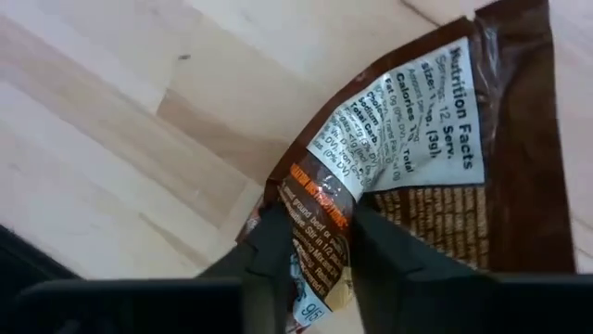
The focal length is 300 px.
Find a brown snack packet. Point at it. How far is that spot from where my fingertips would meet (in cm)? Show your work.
Where the fingertips would meet: pixel (323, 217), depth ~ 10.9 cm
Brown snack packet: pixel (429, 144), depth ~ 9.3 cm
Ahead = object depth - fingertip depth = 9.3 - 10.9 = -1.6 cm
Right of the fingertips ~ 3.1 cm
Down from the fingertips ~ -2.5 cm
Distance = sqrt(ahead**2 + right**2 + down**2) = sqrt((-1.6)**2 + 3.1**2 + (-2.5)**2) = 4.3 cm
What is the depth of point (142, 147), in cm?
12.3
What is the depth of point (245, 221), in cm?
12.5
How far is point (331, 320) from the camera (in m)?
0.132
